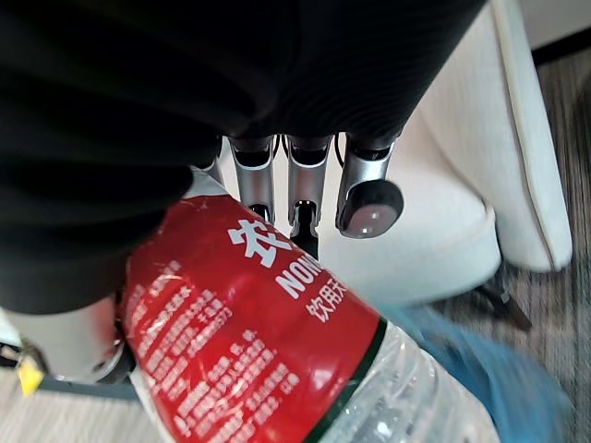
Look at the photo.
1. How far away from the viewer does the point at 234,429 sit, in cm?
Approx. 6.2 cm.
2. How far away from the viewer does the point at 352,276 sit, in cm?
Approx. 31.5 cm.
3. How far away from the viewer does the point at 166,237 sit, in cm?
Approx. 7.6 cm.
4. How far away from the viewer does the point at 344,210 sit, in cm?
Approx. 12.3 cm.
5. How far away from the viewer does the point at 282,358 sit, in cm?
Approx. 6.3 cm.
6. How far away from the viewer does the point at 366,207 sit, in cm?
Approx. 11.6 cm.
